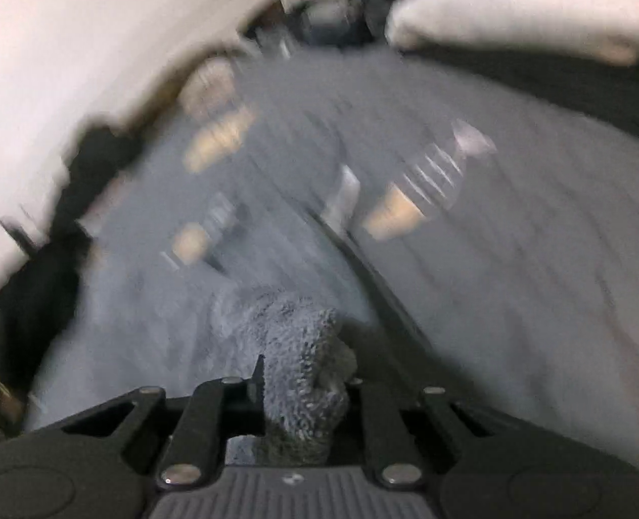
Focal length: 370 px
How far does the surface at (374,225) sit from the surface at (213,114)?
A. 527 mm
B. 934 mm
-> B.
I want to know how far the surface at (473,194) is from the surface at (95,277).
A. 460 mm
B. 819 mm
C. 1456 mm
D. 259 mm
-> B.
What's the range from the camera to the surface at (95,277)?
A. 772 mm
B. 1168 mm
-> A.
what is distance between the surface at (446,62) and the surface at (85,450)
A. 2460 mm
B. 539 mm
C. 252 mm
D. 1151 mm
-> B.
